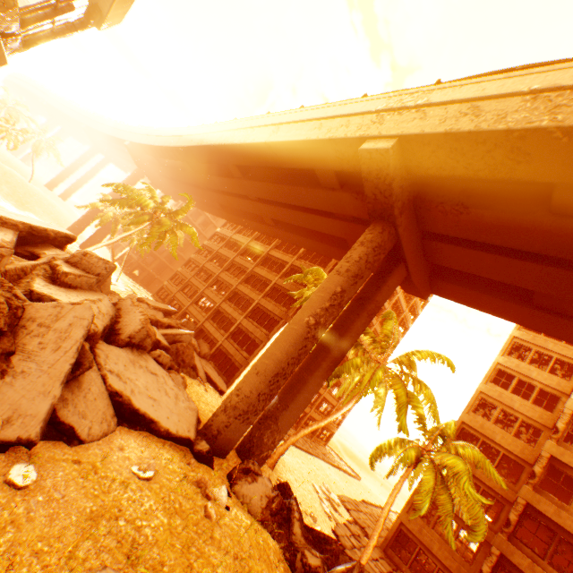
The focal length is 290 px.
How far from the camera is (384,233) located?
14.4 m

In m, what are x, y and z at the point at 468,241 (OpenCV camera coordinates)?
(9.28, -2.30, 14.59)

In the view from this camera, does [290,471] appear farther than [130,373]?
Yes

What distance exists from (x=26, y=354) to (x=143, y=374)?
5.17 metres

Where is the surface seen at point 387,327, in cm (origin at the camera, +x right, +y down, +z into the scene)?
(559, 226, 1591)

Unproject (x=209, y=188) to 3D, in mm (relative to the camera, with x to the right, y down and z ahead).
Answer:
(-9769, -12511, 36562)

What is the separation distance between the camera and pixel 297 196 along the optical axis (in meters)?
22.0

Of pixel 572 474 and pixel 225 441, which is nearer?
pixel 225 441

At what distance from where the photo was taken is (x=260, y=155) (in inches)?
826

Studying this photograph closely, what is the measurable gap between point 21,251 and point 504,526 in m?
27.5

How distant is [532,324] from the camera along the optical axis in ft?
51.0

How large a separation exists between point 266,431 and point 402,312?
1452 inches

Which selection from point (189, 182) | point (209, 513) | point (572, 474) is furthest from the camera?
point (189, 182)

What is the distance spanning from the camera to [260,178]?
2466 centimetres

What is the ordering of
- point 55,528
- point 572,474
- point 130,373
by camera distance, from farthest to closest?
point 572,474 → point 130,373 → point 55,528

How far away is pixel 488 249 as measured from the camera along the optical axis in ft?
45.5

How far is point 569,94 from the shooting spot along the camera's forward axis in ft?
28.2

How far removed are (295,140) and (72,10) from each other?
12.5 metres

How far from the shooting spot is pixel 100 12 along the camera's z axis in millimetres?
6773

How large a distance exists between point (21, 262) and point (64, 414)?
6.76 metres

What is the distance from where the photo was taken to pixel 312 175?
67.4 feet

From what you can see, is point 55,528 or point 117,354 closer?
point 55,528

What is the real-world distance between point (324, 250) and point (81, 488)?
2309 cm
